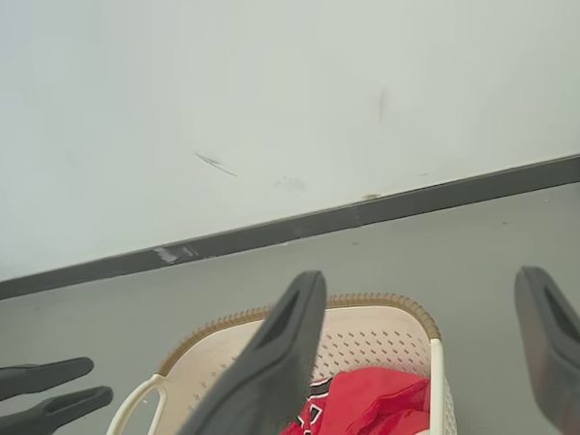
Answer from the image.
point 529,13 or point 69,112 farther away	point 69,112
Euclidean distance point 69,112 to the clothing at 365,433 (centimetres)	53.1
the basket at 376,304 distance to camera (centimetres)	41.0
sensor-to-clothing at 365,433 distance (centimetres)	42.8
